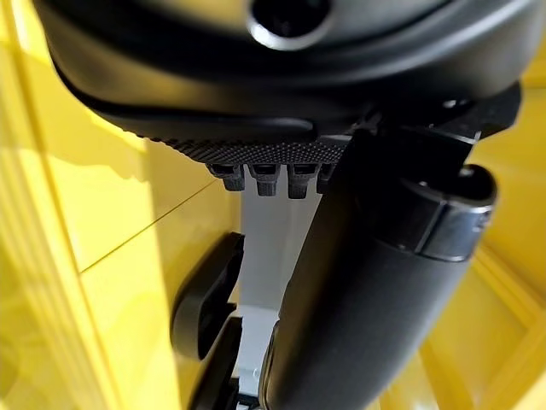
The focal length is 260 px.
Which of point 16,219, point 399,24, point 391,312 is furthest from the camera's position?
point 16,219

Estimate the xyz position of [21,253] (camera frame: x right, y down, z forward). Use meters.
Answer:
(-0.185, 0.027, 0.179)

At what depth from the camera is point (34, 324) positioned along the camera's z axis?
0.657 ft

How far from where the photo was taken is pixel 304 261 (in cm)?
7.7

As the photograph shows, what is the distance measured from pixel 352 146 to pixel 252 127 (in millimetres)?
26

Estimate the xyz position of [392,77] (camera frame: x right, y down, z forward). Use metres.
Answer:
(0.021, -0.027, 0.050)

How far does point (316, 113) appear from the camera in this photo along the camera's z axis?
6.0cm

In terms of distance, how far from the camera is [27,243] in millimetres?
177

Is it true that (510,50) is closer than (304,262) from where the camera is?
Yes

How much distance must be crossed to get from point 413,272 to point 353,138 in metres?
0.04

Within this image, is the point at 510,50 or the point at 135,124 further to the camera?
the point at 135,124

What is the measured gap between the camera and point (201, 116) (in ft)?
0.21

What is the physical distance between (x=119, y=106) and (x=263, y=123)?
0.04 m

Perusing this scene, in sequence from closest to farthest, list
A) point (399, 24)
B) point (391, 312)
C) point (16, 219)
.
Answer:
point (399, 24) < point (391, 312) < point (16, 219)

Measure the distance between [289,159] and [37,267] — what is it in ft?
0.69

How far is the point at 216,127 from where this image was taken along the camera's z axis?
0.07 metres

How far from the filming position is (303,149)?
8.9 cm

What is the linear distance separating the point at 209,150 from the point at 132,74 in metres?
0.04

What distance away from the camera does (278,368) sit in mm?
82

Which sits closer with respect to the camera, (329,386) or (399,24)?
(399,24)

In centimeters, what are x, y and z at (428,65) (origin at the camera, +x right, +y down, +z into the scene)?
(2.7, -2.8, 4.8)

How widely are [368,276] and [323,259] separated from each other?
12 millimetres

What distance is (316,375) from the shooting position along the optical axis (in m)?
0.08
